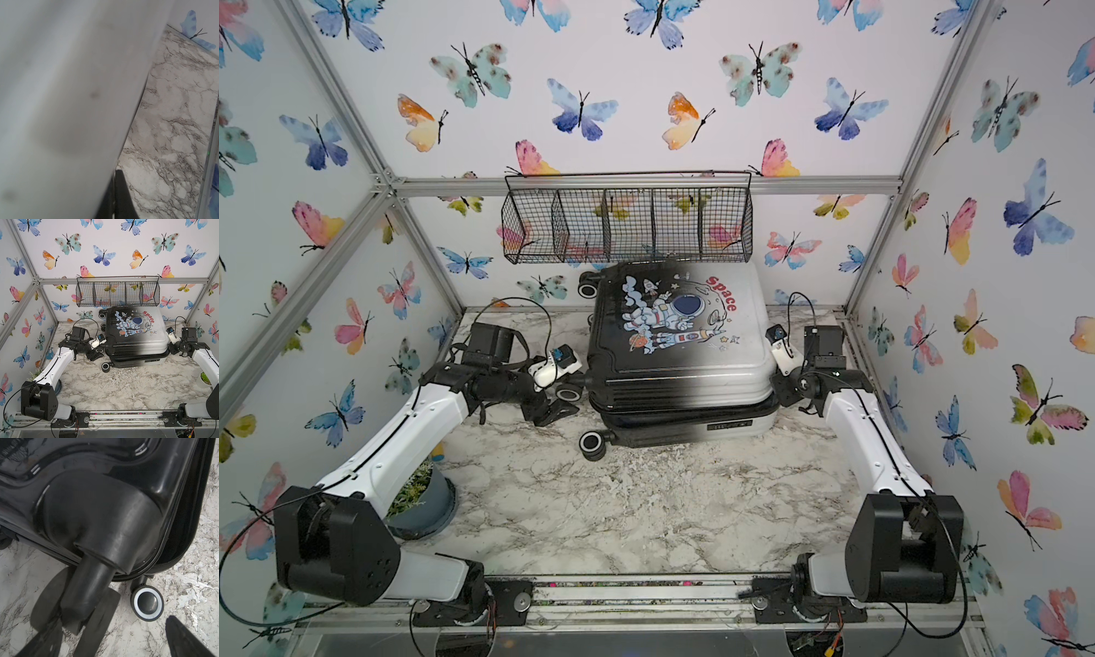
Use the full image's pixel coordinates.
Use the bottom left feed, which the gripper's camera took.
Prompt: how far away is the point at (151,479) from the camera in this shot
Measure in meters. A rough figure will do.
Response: 0.07

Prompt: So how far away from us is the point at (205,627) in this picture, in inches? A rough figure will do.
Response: 9

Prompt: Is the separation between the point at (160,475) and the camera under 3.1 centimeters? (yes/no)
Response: No.

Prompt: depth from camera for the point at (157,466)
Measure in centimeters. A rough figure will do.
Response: 7

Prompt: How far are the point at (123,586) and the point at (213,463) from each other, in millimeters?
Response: 384

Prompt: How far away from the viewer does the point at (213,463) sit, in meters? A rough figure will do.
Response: 0.34

